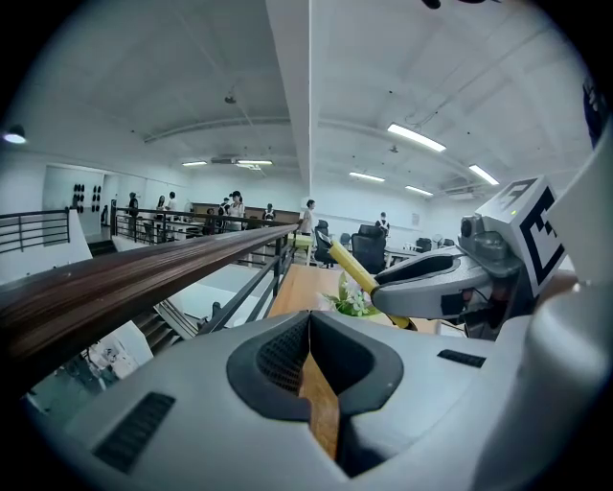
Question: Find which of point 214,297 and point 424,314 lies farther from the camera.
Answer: point 214,297

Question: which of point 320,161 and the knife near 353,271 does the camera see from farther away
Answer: point 320,161

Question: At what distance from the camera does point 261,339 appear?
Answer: 0.06 m

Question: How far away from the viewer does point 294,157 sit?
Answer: 4.68 m

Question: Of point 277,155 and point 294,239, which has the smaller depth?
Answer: point 294,239

